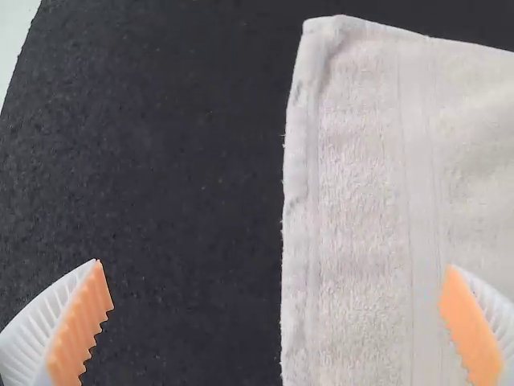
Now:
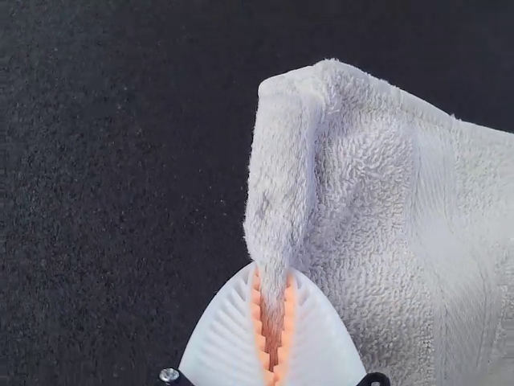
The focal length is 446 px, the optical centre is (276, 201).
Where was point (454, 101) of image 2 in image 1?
[470, 35]
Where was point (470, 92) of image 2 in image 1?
[483, 31]
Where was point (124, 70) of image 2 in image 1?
out of view
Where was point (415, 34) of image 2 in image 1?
out of view
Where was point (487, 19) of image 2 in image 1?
out of view
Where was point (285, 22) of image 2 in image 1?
out of view
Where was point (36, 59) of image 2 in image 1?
out of view
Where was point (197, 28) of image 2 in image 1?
out of view
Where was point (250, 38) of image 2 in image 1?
out of view
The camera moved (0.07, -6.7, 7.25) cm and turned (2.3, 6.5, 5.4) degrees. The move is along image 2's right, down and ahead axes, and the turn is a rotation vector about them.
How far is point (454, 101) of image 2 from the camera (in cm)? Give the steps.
In image 1: (470, 35)
Lens distortion: too large to triangulate
Depth ≈ 22.1 cm
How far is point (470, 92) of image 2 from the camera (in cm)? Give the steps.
In image 1: (483, 31)
Lens distortion: too large to triangulate
Depth ≈ 22.5 cm
